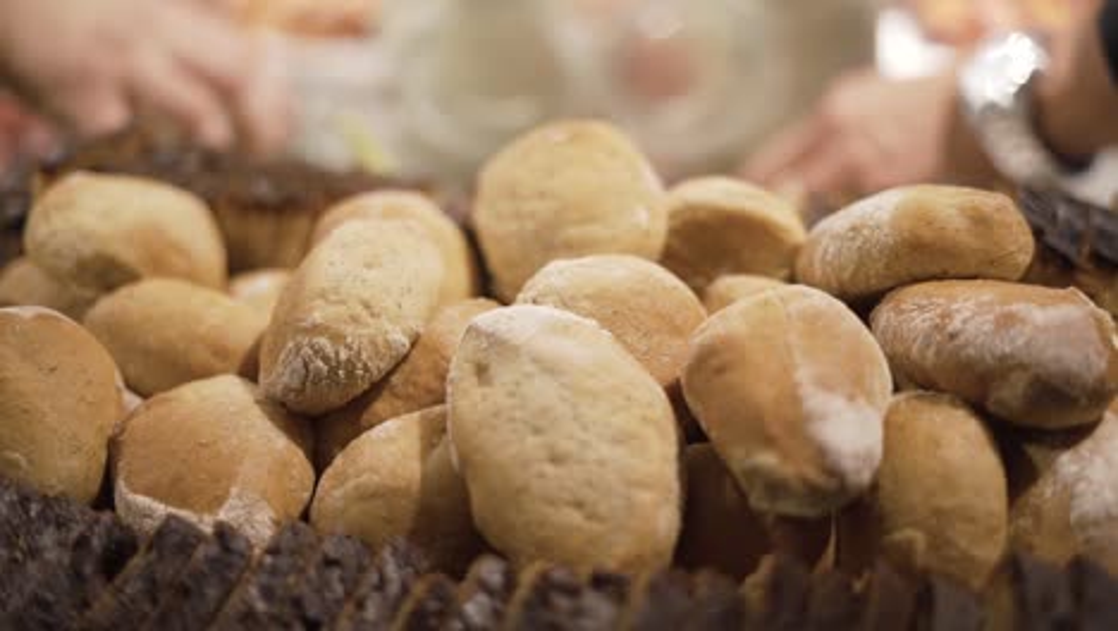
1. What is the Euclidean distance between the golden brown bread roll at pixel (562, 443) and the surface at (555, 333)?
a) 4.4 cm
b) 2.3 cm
a
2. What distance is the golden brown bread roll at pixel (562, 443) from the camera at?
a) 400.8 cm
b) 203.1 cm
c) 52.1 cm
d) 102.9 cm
c
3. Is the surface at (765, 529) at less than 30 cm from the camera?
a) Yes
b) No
b
